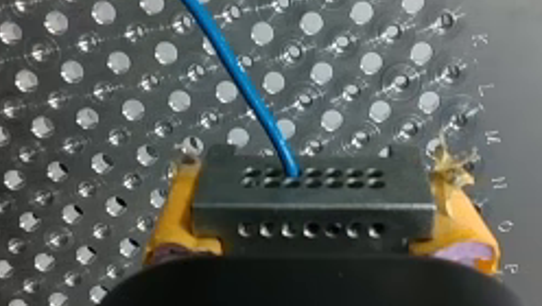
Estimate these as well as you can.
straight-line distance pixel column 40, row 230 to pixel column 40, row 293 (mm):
33
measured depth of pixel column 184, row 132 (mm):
298
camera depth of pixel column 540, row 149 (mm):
290
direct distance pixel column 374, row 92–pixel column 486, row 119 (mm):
51
